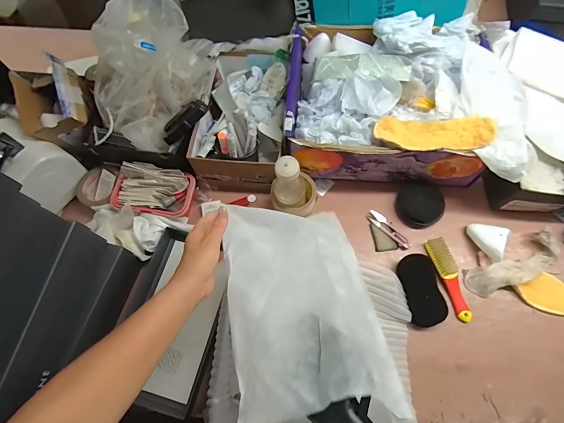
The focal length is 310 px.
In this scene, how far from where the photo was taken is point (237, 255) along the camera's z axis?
1.493 ft

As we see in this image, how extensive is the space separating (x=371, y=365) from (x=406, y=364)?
27.8 centimetres

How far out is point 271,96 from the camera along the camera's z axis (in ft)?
2.261

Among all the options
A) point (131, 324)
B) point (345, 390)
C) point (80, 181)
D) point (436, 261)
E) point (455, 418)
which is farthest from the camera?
point (80, 181)

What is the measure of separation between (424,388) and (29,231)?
0.653 meters

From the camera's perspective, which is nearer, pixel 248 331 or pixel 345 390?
pixel 345 390

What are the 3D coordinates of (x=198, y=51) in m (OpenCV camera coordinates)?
(-0.174, -0.336, 0.657)

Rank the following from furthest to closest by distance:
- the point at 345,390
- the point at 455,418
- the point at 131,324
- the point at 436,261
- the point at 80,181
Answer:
the point at 80,181
the point at 436,261
the point at 455,418
the point at 131,324
the point at 345,390

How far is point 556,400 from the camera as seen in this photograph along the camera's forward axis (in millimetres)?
526

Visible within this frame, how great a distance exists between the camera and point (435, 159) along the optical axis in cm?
58.6

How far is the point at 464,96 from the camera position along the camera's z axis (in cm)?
56.7

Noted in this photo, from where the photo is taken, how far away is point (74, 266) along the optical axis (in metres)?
0.526

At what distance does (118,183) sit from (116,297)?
0.796ft

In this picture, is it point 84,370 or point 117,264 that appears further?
point 117,264

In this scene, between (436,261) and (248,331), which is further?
(436,261)

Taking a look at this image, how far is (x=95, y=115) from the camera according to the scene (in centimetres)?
67.5

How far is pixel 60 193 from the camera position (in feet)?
2.188

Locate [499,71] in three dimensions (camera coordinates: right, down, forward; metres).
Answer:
(0.391, -0.251, 0.562)

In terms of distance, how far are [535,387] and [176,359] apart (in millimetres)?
627

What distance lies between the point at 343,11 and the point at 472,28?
26.4cm

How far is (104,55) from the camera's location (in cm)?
58.6

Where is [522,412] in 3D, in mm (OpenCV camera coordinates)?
(393, 329, 512)

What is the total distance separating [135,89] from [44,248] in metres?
0.345
